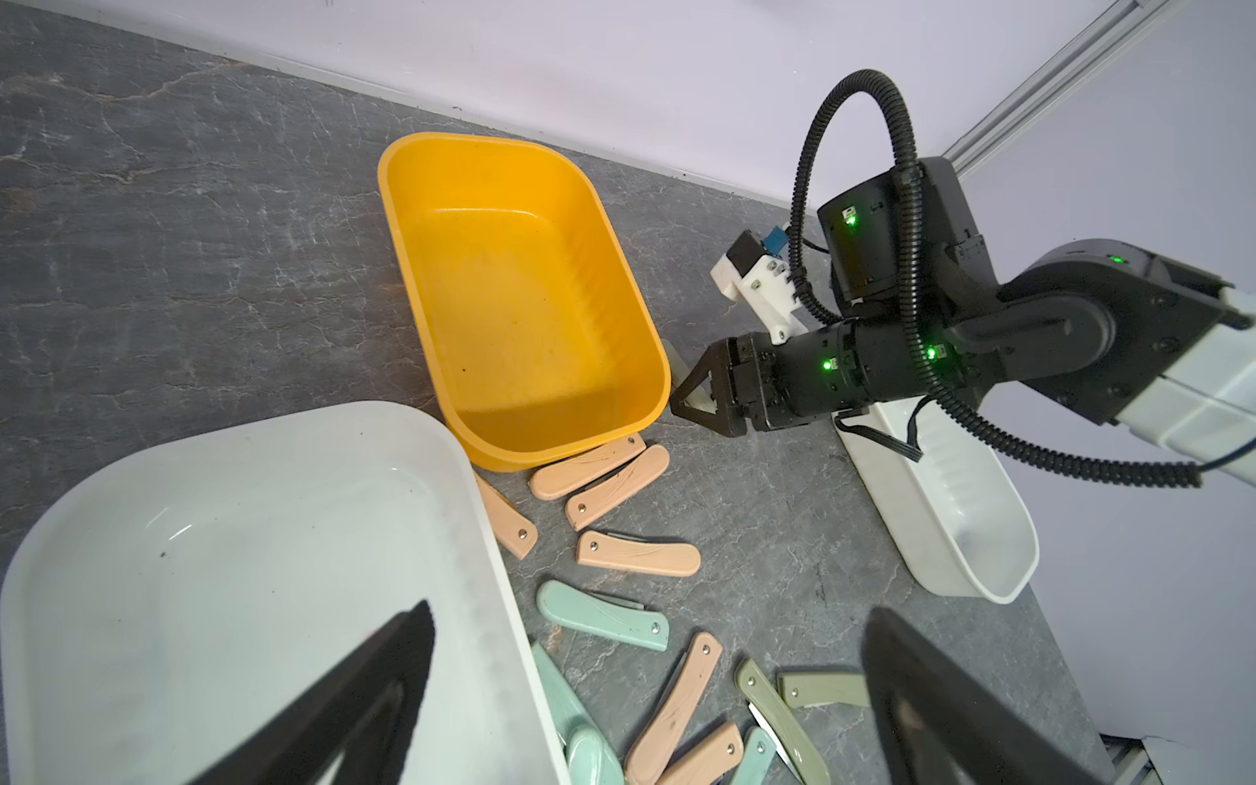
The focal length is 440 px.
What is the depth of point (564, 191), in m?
0.391
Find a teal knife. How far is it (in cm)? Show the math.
Location: (608, 617)
Endpoints: (535, 596), (668, 635)
Size in pixels = sqrt((668 - 535)^2 + (635 - 596)^2) = 139 px
Actual size: about 9.8 cm
Distance from the camera = focal length * actual size / size in pixels = 440 * 9.8 / 139 = 31.0 cm
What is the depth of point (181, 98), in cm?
32.0
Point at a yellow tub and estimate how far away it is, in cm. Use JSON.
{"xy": [547, 361], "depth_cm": 36.3}
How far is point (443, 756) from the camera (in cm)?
24.0
